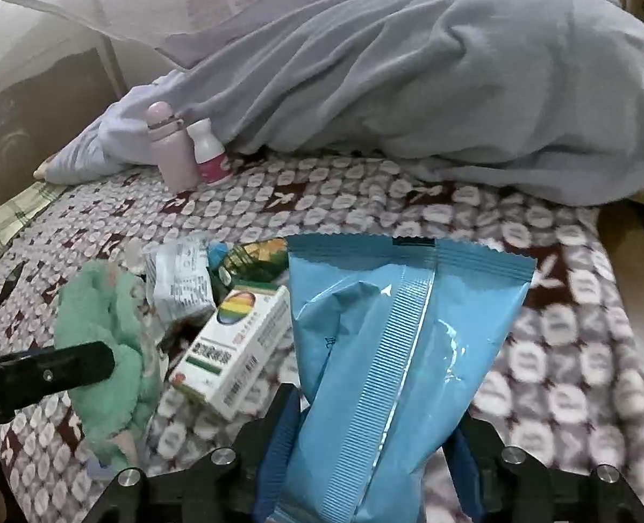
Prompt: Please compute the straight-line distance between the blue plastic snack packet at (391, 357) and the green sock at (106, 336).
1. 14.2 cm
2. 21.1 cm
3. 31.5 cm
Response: 1. 14.2 cm

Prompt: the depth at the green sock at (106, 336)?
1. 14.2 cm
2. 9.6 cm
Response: 1. 14.2 cm

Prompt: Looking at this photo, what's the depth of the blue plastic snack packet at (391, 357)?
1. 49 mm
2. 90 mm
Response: 2. 90 mm

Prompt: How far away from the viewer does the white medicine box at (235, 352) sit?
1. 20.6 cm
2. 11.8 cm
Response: 1. 20.6 cm

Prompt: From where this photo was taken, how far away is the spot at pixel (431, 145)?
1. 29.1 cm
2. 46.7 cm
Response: 1. 29.1 cm

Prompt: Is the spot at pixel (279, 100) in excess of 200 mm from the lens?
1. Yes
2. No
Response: 1. Yes

